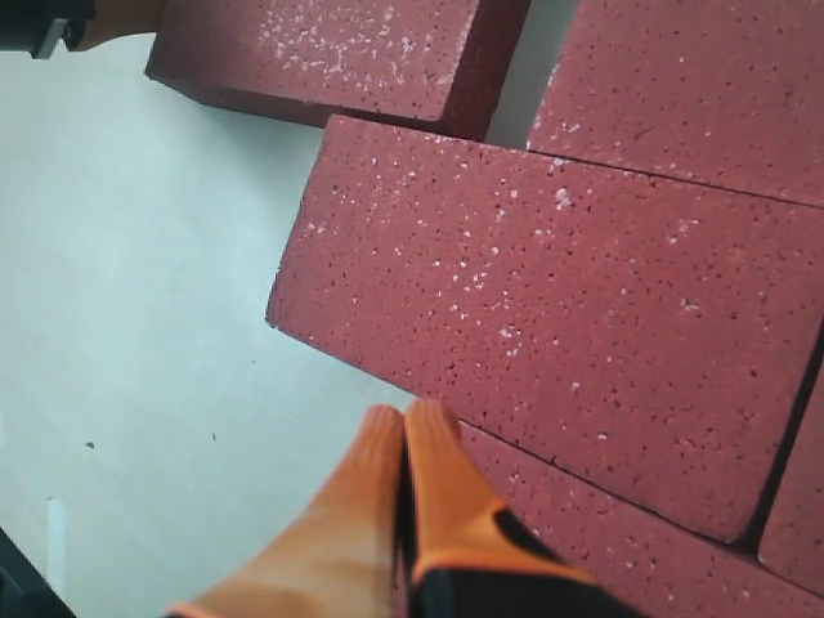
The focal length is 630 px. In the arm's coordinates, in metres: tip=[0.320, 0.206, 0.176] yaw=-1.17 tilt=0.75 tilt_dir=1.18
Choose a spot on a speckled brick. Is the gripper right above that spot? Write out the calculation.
Speckled brick: pixel (616, 321)
Where the gripper would land: (608, 420)
Gap right in the picture ≈ 0.004 m
Gap up in the picture ≈ 0.037 m
Picture right, in the arm's axes = (cos(yaw), sin(yaw)) = (cos(-1.17), sin(-1.17)) = (0.390, -0.921)
Picture up, in the arm's axes = (-sin(yaw), cos(yaw)) = (0.921, 0.390)
Move = gap right × picture right + gap up × picture up = 0.004 × (0.390, -0.921) + 0.037 × (0.921, 0.390) = (0.036, 0.011) m
Goal = tip + move = (0.320, 0.206) + (0.036, 0.011) = (0.356, 0.217) m
Length of the move = √(0.036² + 0.011²) = 0.038 m
Lined up (within 0.02 m)? 0.038 ≥ 0.02, so no
